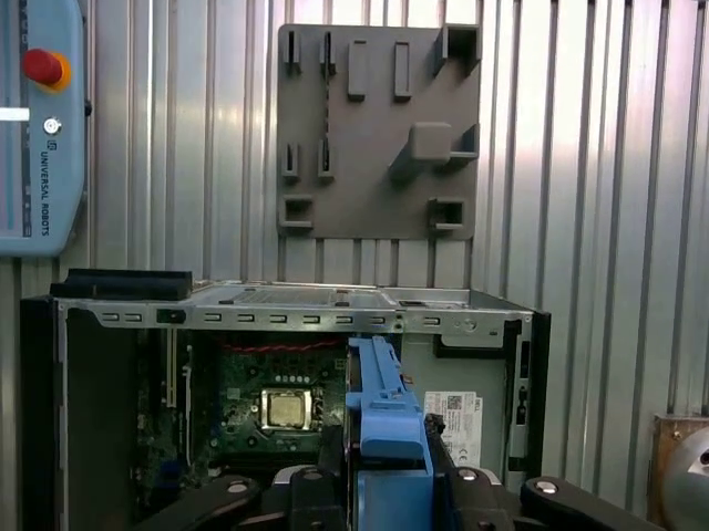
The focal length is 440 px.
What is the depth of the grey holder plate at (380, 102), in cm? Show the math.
Real size ≈ 21.2 cm
Edges: (379, 28), (379, 237)
Apparent size = 237 − 28 = 209 px
Depth = focal length × real size / apparent size = 440 × 21.2 / 209 = 44.6 cm
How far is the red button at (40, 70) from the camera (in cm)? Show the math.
Real size ≈ 2.7 cm
Edges: (35, 81), (49, 53)
Apparent size = √((49 − 35)² + (81 − 53)²) = 31 px
Depth = focal length × real size / apparent size = 440 × 2.7 / 31 = 38.3 cm
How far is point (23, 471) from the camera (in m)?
0.296
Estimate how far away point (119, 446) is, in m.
0.408
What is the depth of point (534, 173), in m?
0.466
